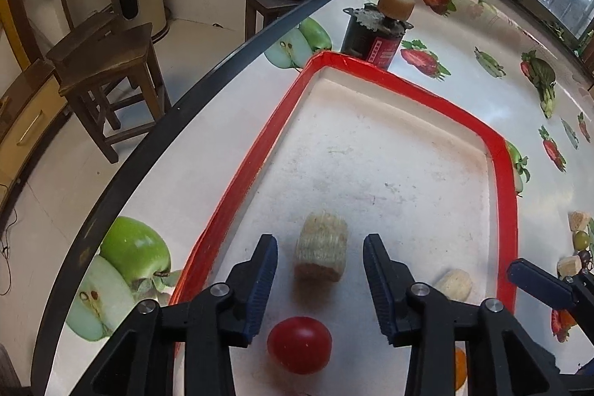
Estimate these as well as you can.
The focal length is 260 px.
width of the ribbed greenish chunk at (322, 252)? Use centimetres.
Maybe 2.7 centimetres.
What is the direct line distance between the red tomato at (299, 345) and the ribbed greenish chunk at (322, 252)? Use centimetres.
It's about 4.9 centimetres.
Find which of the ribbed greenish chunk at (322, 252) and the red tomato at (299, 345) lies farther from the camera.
Probably the ribbed greenish chunk.
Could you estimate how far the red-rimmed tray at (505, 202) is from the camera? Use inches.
The camera is 7.2 inches from the red-rimmed tray at (505, 202).
